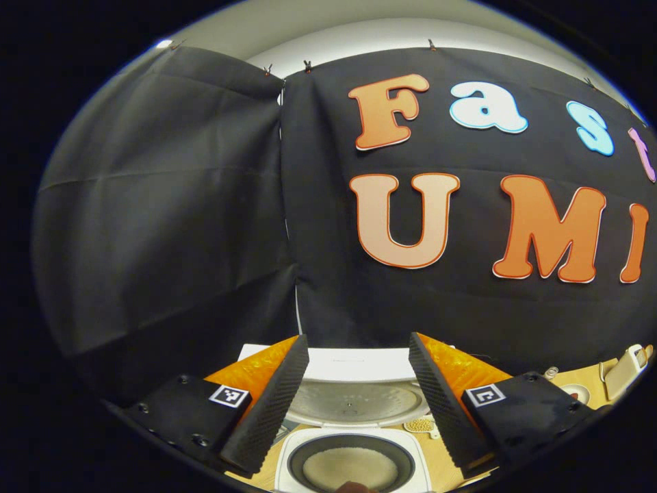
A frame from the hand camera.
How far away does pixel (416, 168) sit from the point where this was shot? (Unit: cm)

58.5 centimeters

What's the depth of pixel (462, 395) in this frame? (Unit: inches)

2.3 inches

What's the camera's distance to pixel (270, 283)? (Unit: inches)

33.7 inches

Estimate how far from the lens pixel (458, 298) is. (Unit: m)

0.561 meters

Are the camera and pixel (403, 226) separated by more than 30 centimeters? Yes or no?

Yes

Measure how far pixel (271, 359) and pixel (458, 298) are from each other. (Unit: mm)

629 millimeters

